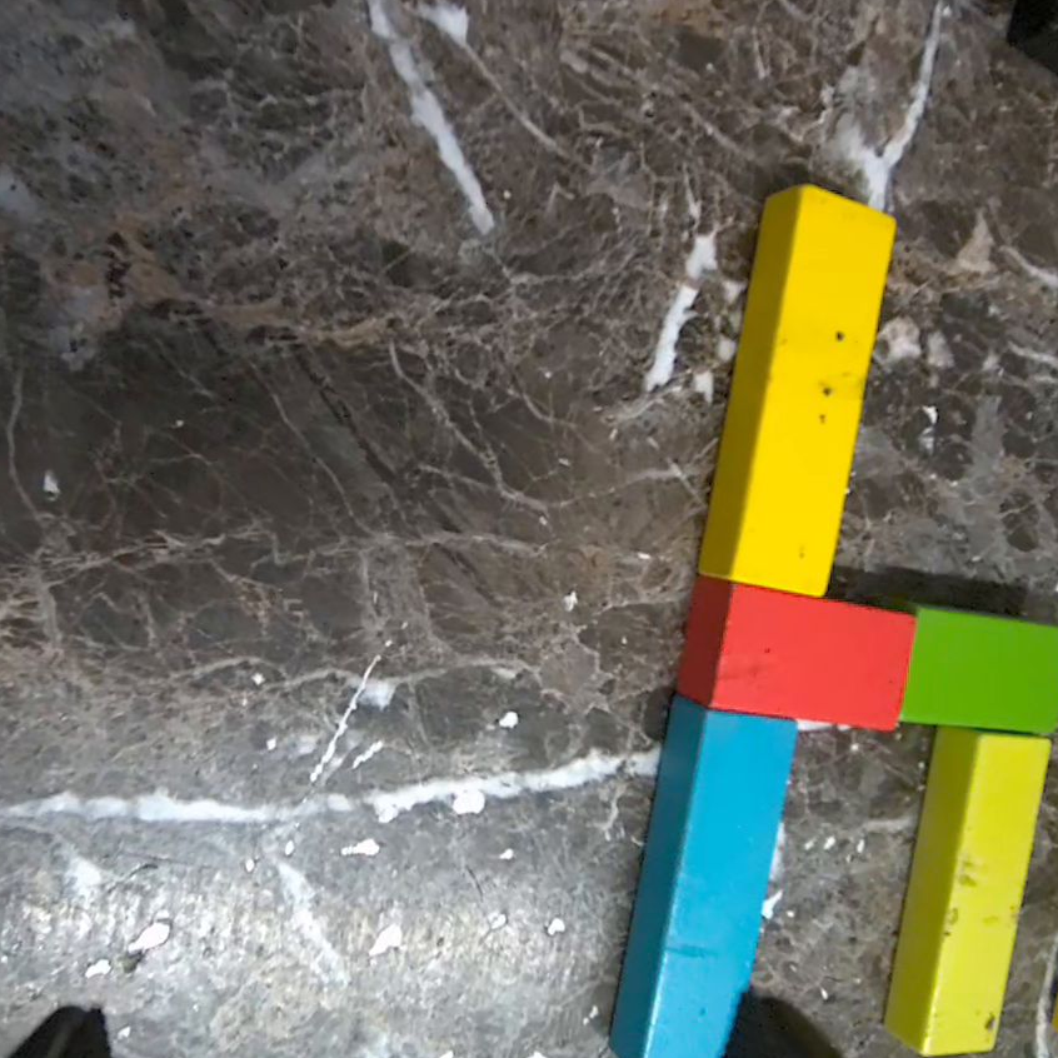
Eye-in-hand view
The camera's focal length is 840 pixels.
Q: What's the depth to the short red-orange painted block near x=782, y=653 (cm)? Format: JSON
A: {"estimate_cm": 20.9}
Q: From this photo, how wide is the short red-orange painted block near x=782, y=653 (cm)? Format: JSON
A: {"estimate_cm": 2.9}
